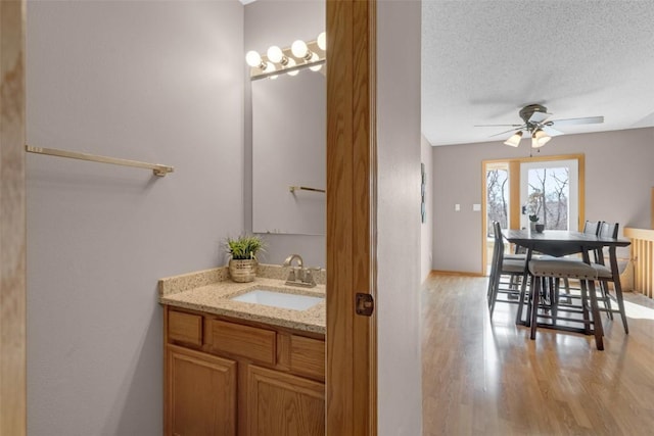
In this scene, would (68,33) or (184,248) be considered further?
(184,248)

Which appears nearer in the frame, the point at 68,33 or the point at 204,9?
the point at 68,33

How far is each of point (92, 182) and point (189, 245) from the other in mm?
533

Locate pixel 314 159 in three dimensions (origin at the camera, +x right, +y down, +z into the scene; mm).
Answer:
(-69, -317, 1823)

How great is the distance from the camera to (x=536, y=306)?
9.69ft

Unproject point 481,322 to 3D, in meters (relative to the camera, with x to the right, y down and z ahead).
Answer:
(1.58, 1.06, 3.41)

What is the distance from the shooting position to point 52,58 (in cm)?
116

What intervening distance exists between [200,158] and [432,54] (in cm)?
198

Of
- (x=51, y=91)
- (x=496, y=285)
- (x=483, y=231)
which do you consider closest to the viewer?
(x=51, y=91)

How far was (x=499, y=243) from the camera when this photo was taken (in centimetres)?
371

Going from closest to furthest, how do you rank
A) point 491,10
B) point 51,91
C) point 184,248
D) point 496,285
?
point 51,91
point 184,248
point 491,10
point 496,285

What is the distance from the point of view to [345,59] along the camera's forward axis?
847mm

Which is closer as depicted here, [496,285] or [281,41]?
[281,41]

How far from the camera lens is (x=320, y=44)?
5.68ft

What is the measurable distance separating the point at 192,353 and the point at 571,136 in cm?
591

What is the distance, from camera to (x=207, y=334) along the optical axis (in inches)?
55.2

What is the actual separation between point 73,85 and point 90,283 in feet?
2.40

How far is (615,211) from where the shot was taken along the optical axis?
487 centimetres

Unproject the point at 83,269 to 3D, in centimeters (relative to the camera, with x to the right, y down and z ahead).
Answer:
(-91, 19, 125)

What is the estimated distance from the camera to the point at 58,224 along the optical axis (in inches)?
46.3

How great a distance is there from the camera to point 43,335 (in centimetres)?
114

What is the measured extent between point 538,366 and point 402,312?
193 centimetres

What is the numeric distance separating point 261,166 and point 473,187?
4.71 m
